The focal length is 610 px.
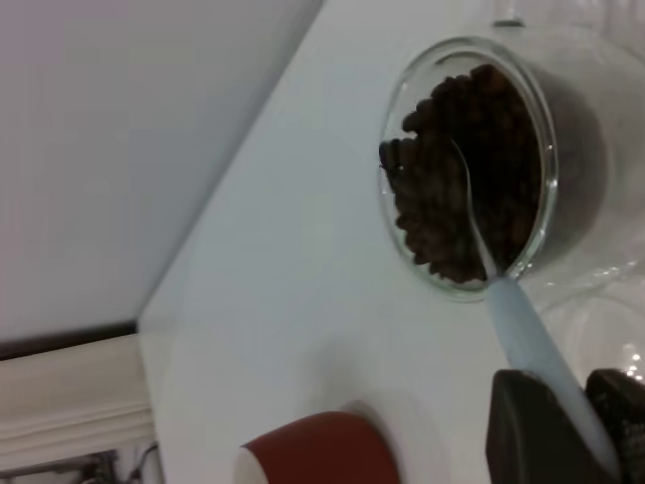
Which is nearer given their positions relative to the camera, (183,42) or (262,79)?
(183,42)

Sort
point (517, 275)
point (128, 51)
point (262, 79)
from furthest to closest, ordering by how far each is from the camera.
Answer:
point (262, 79), point (128, 51), point (517, 275)

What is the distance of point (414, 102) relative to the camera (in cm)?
22.8

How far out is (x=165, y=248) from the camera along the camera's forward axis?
2.480ft

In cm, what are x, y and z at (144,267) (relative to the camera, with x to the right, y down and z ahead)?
(-22.3, 2.6, 79.5)

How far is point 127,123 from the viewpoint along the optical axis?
51.0 cm

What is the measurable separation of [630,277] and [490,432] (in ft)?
0.46

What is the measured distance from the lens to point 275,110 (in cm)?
49.4

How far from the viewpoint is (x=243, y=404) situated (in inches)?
24.44

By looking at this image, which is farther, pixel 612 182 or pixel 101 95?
pixel 101 95

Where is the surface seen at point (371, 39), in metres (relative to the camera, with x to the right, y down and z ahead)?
(0.033, -0.125, 0.371)

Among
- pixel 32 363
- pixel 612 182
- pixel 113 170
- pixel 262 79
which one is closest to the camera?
pixel 612 182

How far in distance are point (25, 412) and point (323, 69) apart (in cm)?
72.0

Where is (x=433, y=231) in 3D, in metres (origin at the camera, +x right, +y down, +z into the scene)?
(0.042, -0.006, 0.223)

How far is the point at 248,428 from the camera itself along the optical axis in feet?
2.02

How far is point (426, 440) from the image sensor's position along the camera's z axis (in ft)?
1.18

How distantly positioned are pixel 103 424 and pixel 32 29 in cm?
69.8

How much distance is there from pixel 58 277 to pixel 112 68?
1.262ft

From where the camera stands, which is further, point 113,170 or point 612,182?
point 113,170

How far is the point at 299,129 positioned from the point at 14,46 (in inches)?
7.78

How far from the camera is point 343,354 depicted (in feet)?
1.43

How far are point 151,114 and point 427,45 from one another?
0.27 m

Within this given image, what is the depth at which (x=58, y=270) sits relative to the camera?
0.73m
